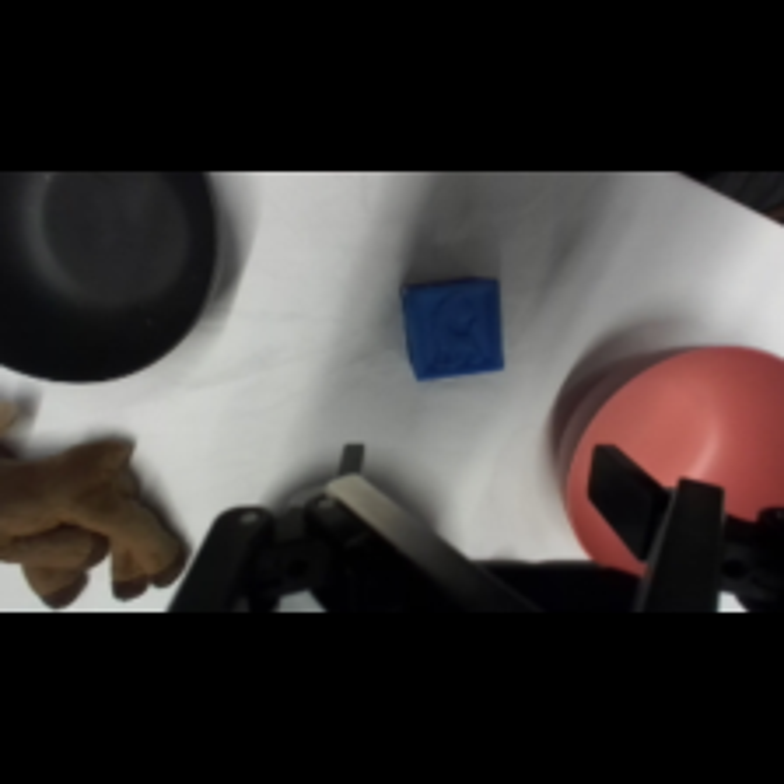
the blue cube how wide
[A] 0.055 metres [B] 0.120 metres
[A] 0.055 metres
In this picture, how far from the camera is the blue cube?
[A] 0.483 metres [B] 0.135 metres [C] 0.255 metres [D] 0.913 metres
[C] 0.255 metres
